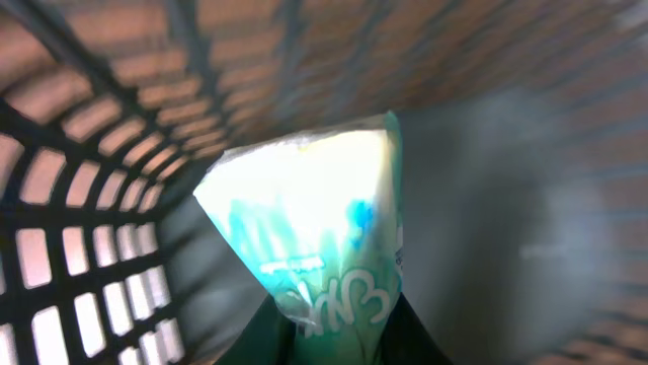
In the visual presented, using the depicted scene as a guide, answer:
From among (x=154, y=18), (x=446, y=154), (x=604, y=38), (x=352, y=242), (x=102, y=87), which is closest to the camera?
(x=352, y=242)

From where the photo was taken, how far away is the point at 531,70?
0.253m

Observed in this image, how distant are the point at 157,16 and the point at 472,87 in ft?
0.752

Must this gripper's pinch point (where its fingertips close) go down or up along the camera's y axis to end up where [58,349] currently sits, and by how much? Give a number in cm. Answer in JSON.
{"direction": "down", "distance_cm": 3.3}

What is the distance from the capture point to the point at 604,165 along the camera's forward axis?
0.264m

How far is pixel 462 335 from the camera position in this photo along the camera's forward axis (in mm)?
269

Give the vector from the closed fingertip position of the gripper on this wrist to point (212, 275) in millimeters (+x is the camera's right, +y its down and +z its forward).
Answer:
(-84, 35, 148)

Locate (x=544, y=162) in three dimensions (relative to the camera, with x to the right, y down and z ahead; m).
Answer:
(0.199, -0.019, 0.298)

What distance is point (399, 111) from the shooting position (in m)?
0.265

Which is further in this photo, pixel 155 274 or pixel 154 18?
pixel 155 274

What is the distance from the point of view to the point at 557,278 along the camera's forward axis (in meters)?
0.289

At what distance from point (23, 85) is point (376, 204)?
0.119 m

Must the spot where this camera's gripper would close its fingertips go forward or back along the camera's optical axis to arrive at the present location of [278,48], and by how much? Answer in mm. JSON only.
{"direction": "forward", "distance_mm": 41}

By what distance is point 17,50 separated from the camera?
0.311 feet

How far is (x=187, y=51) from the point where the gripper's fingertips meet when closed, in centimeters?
10.0

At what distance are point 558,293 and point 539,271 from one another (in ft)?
0.086

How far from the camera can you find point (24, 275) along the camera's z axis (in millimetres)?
120

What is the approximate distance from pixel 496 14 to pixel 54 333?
239mm

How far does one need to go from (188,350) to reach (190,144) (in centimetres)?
14.4

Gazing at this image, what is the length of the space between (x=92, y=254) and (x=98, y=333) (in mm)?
37

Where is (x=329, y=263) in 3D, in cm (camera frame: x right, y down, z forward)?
(0.1, 1.7, 7.0)

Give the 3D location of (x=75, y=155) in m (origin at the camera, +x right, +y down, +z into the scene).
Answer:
(-0.108, -0.012, 0.140)

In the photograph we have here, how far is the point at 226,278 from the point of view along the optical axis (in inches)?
9.65

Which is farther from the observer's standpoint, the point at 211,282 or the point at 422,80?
the point at 211,282

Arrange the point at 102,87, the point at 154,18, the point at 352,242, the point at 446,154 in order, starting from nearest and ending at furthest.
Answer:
the point at 352,242, the point at 154,18, the point at 102,87, the point at 446,154

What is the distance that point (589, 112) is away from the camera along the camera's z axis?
26.2 centimetres

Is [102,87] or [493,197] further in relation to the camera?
[493,197]
